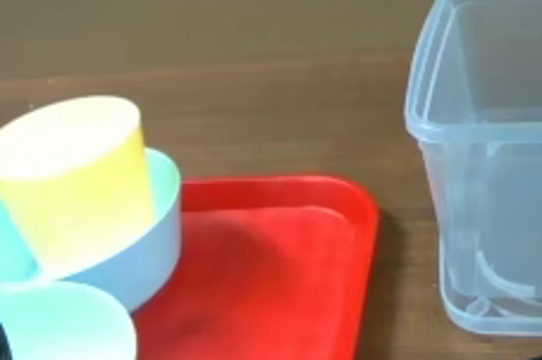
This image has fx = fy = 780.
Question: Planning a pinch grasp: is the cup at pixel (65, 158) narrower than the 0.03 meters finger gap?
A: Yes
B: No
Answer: B

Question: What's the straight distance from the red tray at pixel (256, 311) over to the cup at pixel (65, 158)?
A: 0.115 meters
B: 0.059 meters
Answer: A

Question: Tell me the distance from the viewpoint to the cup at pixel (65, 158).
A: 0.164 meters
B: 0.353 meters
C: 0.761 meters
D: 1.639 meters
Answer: B

